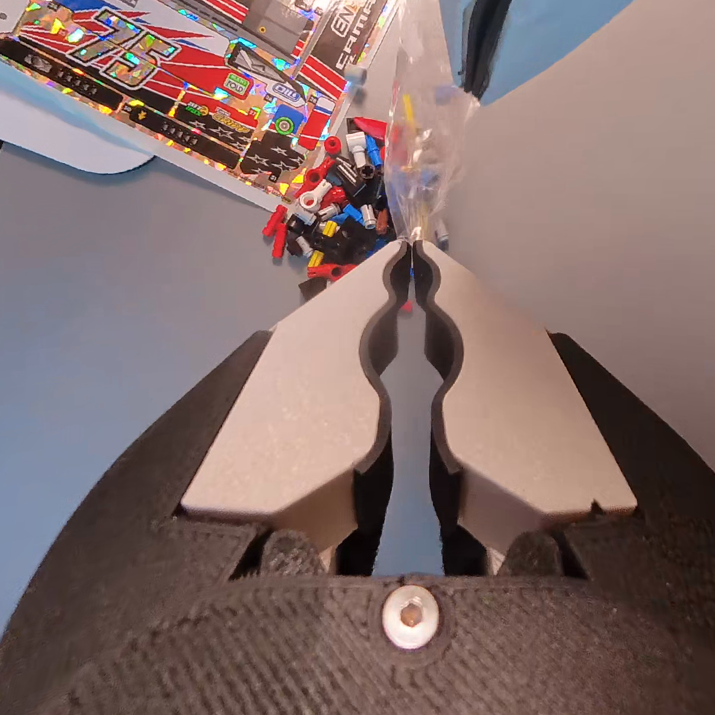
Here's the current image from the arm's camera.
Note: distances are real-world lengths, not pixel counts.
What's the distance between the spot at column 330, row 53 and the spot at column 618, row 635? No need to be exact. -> 0.23m
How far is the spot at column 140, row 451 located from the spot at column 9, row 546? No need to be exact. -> 0.21m
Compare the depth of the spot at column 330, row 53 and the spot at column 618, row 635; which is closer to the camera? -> the spot at column 618, row 635
